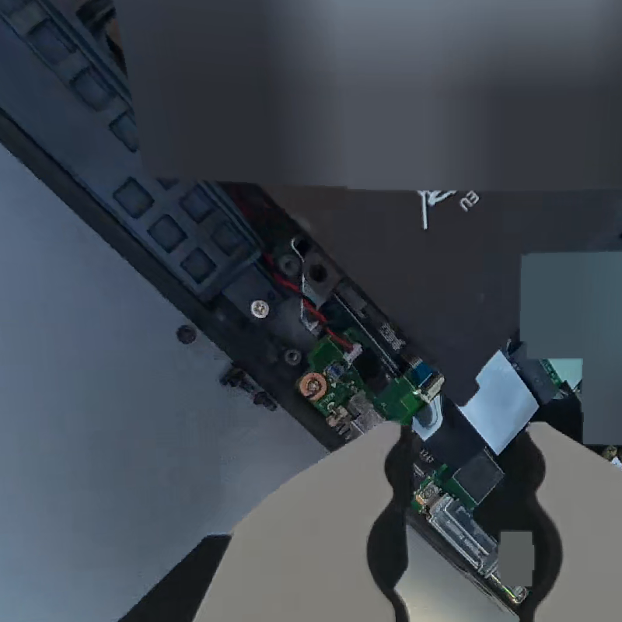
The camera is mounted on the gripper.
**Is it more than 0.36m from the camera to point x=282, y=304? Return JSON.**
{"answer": false}

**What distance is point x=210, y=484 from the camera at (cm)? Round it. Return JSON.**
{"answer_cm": 16}

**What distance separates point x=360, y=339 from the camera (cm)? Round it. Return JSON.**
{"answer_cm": 16}

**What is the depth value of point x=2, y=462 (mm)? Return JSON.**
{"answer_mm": 147}

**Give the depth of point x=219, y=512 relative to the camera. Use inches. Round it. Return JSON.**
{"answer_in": 6}

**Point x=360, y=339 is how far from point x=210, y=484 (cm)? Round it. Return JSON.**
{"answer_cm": 5}

